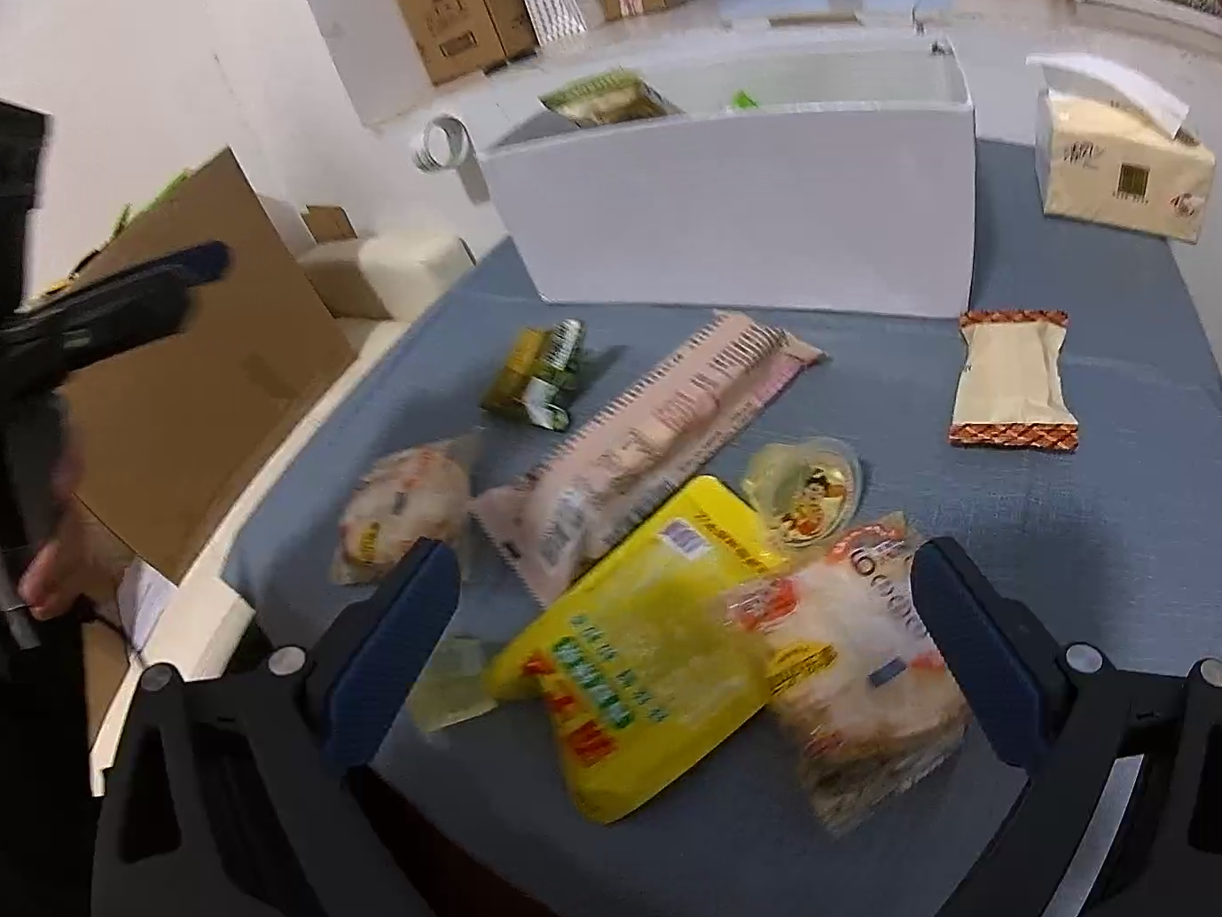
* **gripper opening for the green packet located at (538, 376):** 0.041 m
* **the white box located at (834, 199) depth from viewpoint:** 0.244 m
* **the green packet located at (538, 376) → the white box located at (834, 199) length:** 0.174 m
